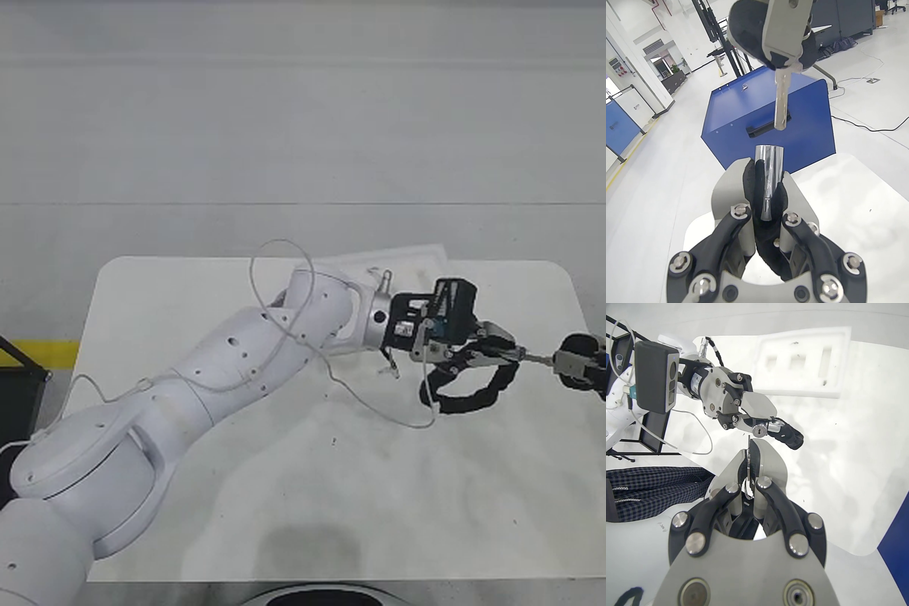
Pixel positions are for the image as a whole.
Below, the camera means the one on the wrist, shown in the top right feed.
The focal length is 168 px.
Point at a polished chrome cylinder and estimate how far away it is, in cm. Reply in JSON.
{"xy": [768, 171], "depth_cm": 10.7}
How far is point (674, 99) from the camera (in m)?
6.077
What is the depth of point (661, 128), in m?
4.284
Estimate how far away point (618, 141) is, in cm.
363.8
